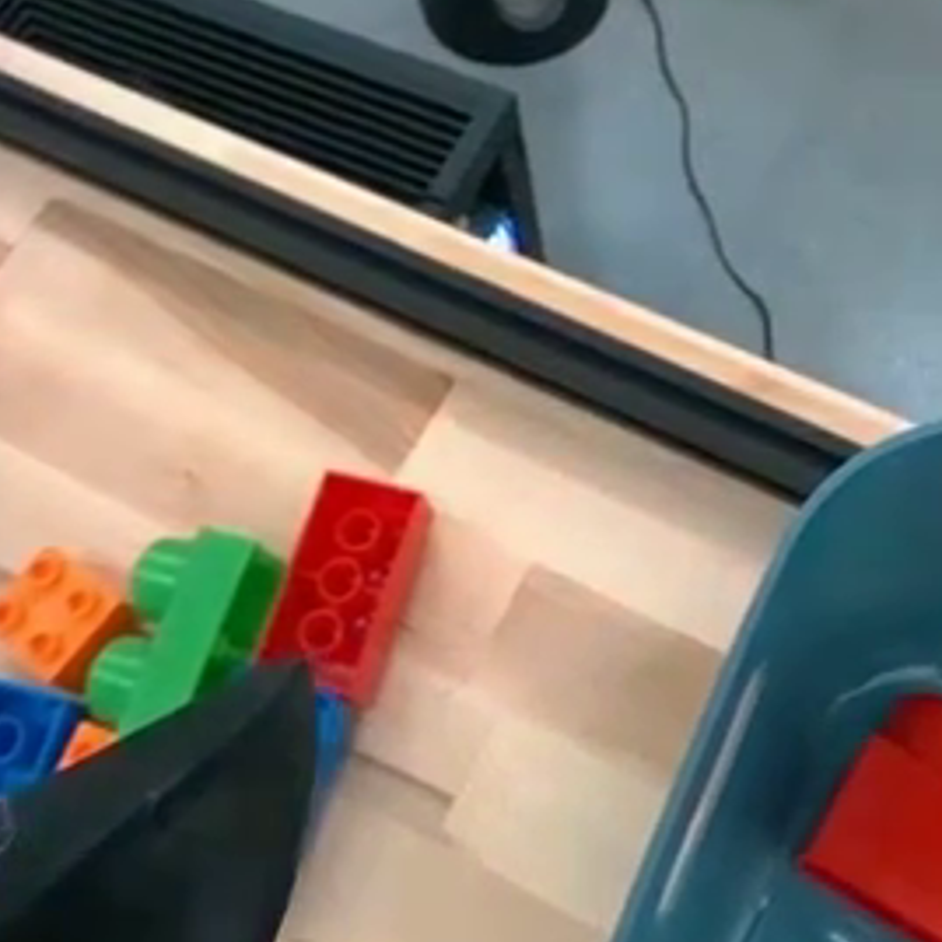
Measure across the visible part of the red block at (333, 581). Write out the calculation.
Real size ~ 3.5 cm
Edge pixels: (292, 567), (405, 606)
Size in the image = sqrt((405 - 292)**2 + (606 - 567)**2) = 120 px
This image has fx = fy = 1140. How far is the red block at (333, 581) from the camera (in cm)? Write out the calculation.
Depth = focal length * real size / size in the image = 1140 * 3.5 / 120 = 33.2 cm
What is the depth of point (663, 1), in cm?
150.9
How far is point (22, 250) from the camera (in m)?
0.407
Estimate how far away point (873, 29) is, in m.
1.476
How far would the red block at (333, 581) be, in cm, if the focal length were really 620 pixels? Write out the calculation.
Depth = focal length * real size / size in the image = 620 * 3.5 / 120 = 18.1 cm
